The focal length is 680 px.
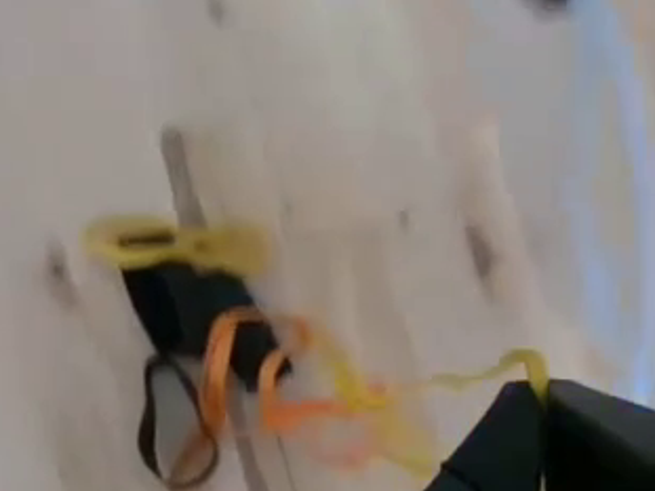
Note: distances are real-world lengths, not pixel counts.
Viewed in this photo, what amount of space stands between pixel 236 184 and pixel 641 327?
223mm

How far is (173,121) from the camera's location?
33.3 centimetres

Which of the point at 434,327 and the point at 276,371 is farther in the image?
the point at 434,327

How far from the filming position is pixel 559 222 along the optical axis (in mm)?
355

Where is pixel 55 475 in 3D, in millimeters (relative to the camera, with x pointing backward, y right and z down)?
(-286, -103, 90)

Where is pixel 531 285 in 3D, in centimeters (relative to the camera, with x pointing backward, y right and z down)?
(-34.2, 10.6, 2.0)

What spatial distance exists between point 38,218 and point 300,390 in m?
0.13

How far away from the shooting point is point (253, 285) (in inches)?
12.53

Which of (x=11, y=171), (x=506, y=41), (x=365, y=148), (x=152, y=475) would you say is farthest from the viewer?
(x=506, y=41)

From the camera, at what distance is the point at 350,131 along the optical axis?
13.63 inches

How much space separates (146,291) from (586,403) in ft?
0.77

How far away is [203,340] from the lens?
29.2 cm

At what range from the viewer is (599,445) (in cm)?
7.3

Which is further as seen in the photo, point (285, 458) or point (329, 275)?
point (329, 275)

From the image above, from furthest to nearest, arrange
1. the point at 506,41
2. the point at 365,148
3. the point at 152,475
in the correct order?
1. the point at 506,41
2. the point at 365,148
3. the point at 152,475

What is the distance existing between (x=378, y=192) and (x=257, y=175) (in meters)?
0.06

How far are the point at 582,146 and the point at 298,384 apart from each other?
204 millimetres

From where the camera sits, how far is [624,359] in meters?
0.34

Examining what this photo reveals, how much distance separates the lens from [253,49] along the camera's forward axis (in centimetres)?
34.9

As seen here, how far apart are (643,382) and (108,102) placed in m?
0.29

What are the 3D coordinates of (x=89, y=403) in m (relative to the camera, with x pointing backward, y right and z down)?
(-0.295, -0.093, 0.064)

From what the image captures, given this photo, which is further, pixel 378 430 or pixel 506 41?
pixel 506 41

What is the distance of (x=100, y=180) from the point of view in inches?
12.59
